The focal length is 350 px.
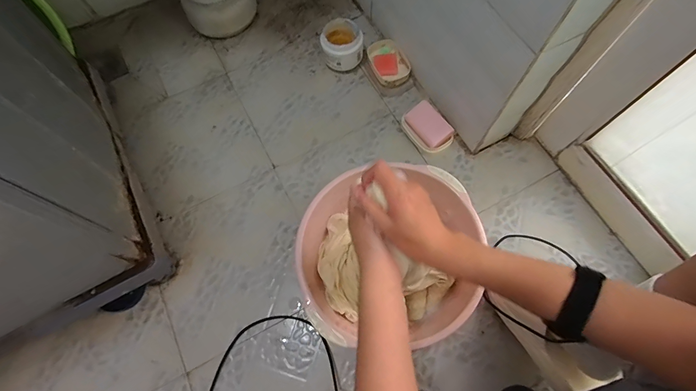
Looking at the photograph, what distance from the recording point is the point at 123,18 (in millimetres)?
991

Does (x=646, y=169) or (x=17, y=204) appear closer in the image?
(x=17, y=204)

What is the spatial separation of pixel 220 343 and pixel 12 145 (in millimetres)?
446

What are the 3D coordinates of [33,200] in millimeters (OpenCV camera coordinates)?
(-366, 6, 404)

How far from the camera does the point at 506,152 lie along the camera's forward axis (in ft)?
2.594

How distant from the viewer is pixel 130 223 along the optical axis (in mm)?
624

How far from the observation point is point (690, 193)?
550mm

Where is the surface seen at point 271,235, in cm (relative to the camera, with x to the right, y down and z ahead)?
(-16.0, 8.5, 72.5)

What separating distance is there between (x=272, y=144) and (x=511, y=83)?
514mm

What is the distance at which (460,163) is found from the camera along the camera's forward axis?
0.780m

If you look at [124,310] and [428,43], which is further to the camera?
[428,43]

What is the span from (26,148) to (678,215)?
0.973 meters

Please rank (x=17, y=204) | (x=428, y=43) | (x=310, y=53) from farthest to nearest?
(x=310, y=53) > (x=428, y=43) > (x=17, y=204)

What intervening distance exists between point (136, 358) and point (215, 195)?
1.123ft

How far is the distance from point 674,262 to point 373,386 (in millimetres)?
641

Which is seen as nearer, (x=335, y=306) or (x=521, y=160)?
(x=335, y=306)

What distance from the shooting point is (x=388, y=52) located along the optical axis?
2.909 ft

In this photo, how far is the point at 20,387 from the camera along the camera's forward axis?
24.88 inches

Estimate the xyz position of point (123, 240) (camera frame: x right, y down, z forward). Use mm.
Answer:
(-378, 75, 585)

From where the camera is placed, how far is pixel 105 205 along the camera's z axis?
567mm

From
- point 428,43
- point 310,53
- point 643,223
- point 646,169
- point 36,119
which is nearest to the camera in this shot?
point 36,119

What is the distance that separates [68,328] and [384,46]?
3.012 ft

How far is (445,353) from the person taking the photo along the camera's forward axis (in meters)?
0.633
